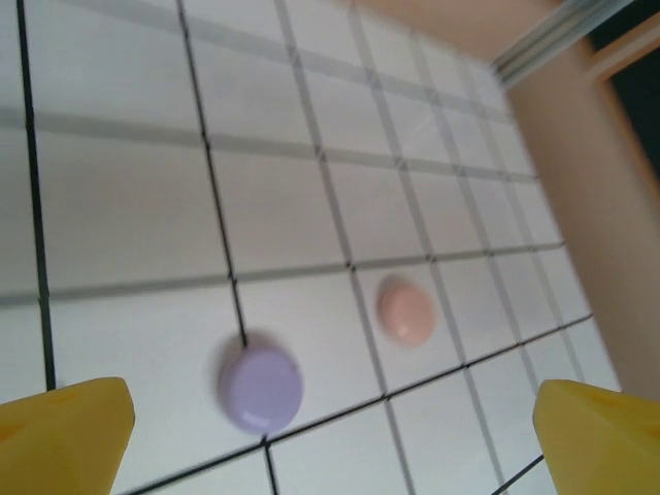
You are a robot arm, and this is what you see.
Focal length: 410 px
How far from the camera would you say the round pink case located at (405, 309) is? Tell me briefly.
In camera coordinates, the round pink case located at (405, 309) has a depth of 31.4 cm.
How far from the camera would you say point (271, 458) is? Tell me briefly.
In camera coordinates, point (271, 458) has a depth of 23.5 cm.
How far from the camera would you say point (44, 43) is? Tell me briefly.
In camera coordinates, point (44, 43) has a depth of 24.1 cm.
How far from the camera would you say point (333, 134) is? Tell me briefly.
In camera coordinates, point (333, 134) has a depth of 36.3 cm.
How far from the camera would you say point (260, 209) is? Tell me briefly.
In camera coordinates, point (260, 209) has a depth of 29.0 cm.
How far from the camera would you say point (514, 459) is? Tell me briefly.
In camera coordinates, point (514, 459) has a depth of 35.5 cm.
the depth at point (560, 271)? Tell me briefly.
Relative to the camera, point (560, 271) sits at a depth of 52.8 cm.
Determine whether point (281, 404) is positioned at a distance of less than 10 cm from the camera.
no
